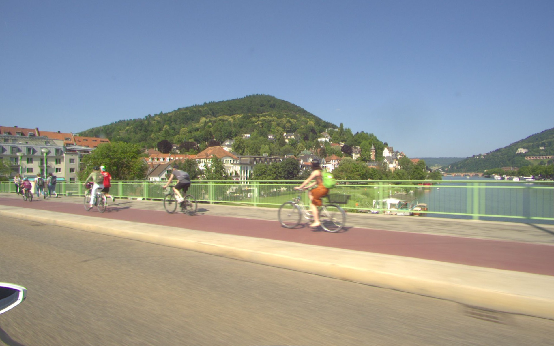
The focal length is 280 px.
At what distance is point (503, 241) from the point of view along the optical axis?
552 centimetres

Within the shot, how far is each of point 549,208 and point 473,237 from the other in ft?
9.40

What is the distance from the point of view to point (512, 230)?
6.50 m

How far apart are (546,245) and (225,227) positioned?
6667 mm

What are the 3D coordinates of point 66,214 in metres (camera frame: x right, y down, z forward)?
(-7.73, 1.28, 10.38)

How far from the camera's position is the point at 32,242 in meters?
6.77

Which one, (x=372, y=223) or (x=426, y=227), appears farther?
(x=372, y=223)

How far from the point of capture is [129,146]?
217ft

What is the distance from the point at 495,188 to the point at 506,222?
35.3 inches

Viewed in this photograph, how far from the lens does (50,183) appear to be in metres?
19.0

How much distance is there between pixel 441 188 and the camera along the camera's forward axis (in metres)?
8.05

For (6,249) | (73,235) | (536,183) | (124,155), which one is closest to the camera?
(6,249)

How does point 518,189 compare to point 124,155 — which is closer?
point 518,189

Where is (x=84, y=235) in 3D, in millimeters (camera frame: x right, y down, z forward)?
(-5169, 1482, 7583)

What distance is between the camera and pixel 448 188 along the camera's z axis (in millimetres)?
8075

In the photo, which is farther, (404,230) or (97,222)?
(97,222)

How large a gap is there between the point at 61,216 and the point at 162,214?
3.49 m

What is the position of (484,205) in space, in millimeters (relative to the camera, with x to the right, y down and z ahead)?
(5547, 692, 7591)

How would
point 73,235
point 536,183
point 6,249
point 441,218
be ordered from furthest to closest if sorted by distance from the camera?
1. point 441,218
2. point 73,235
3. point 536,183
4. point 6,249

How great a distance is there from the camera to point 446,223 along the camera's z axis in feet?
24.7

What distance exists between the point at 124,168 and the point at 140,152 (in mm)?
5142

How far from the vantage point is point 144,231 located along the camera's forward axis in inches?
282

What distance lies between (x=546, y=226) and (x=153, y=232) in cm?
963
